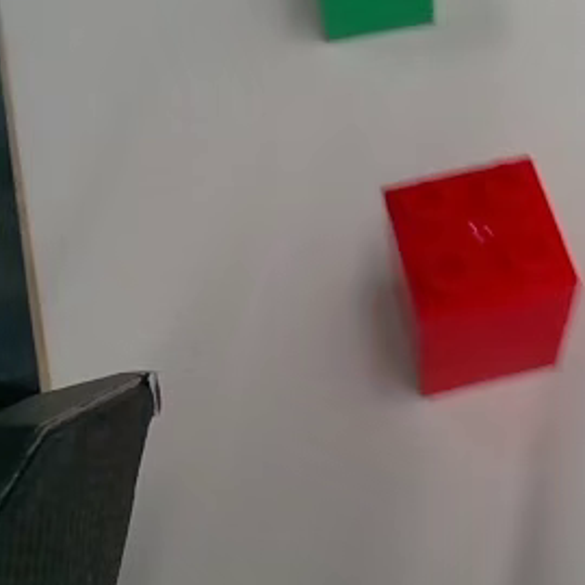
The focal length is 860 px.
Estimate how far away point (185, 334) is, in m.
0.191
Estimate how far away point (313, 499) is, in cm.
17.2
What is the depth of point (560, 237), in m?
0.154
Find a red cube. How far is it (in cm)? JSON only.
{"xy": [479, 271], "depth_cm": 15.1}
